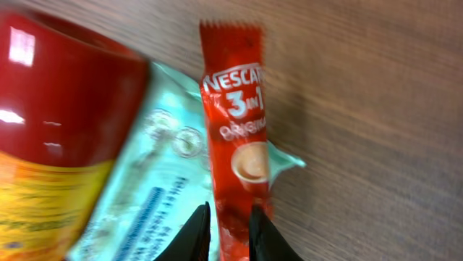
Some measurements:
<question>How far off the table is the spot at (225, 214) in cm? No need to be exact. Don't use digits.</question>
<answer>four centimetres</answer>
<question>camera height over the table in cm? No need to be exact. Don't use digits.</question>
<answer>thirteen centimetres</answer>
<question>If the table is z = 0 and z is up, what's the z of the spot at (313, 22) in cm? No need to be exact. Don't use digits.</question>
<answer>zero centimetres</answer>
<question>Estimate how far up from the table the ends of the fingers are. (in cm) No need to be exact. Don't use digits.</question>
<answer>four centimetres</answer>
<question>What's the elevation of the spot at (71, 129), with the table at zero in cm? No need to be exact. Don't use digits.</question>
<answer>five centimetres</answer>
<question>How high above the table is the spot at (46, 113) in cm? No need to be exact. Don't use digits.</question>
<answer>six centimetres</answer>
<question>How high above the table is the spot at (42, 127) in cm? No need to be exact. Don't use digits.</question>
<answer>six centimetres</answer>
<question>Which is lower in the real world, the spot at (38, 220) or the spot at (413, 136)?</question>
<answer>the spot at (413, 136)</answer>
